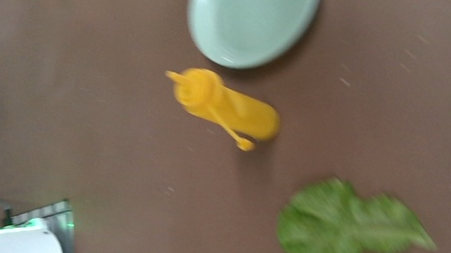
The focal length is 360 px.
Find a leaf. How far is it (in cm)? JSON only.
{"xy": [328, 226], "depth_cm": 39.2}
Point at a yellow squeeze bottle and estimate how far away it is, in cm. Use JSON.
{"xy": [202, 92], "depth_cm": 32.8}
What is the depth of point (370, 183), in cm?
39.1
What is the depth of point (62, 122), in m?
0.685
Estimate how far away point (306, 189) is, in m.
0.408
